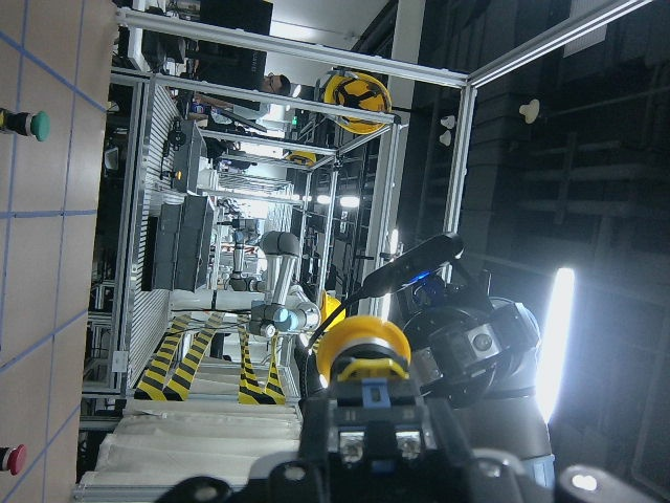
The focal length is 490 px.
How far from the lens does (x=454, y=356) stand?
0.307m

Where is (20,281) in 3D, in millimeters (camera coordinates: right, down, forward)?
(-510, 45, 779)

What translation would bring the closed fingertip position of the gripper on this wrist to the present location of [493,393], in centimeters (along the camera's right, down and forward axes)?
(13.1, 7.1, 28.6)

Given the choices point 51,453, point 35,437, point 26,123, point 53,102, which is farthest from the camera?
point 51,453

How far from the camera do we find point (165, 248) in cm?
196.4

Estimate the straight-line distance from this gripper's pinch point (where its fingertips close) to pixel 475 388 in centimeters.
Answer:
19.1

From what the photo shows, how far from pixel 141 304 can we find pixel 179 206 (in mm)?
423

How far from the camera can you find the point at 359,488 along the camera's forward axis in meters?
0.107

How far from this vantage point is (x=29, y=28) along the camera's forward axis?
2.338ft

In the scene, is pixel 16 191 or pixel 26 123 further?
pixel 16 191

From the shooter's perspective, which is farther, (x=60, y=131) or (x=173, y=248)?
(x=173, y=248)

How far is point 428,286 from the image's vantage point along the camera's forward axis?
0.383 meters

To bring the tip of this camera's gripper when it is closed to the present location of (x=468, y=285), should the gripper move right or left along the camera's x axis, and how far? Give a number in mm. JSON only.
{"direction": "right", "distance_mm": 88}

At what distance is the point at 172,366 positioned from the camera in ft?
7.265

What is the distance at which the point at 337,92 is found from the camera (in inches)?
79.71

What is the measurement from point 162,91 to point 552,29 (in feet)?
4.729

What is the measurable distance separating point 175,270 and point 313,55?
112.2 cm

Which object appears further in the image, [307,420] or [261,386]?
[261,386]

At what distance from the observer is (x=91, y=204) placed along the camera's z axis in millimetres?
1124

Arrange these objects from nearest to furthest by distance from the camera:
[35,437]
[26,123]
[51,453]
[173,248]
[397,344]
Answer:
[397,344], [26,123], [35,437], [51,453], [173,248]

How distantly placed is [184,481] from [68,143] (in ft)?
3.253

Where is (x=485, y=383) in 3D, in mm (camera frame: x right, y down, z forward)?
(100, 88, 329)

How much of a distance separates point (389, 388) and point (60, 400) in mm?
1129

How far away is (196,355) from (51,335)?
1.450 m

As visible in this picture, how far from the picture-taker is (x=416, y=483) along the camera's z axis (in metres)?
0.109

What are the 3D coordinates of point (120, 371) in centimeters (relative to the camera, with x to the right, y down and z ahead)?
(-79.9, 43.4, 178.8)

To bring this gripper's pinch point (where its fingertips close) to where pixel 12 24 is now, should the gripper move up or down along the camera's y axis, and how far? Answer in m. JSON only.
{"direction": "up", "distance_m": 0.370}
